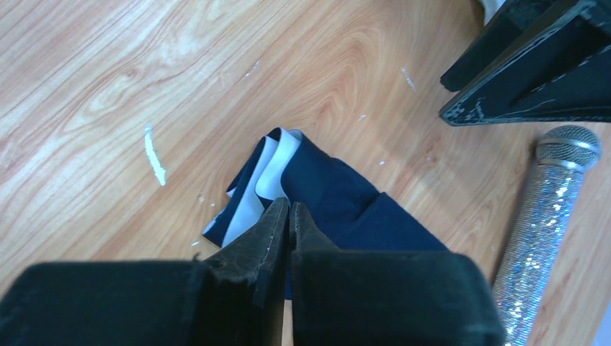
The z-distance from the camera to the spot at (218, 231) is 18.4 cm.
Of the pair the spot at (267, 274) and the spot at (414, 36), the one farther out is the spot at (414, 36).
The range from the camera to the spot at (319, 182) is 18.8 cm.
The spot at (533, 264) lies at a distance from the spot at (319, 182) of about 24.7 cm.
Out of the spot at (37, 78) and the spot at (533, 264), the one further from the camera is the spot at (533, 264).
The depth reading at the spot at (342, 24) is 21.7 cm.
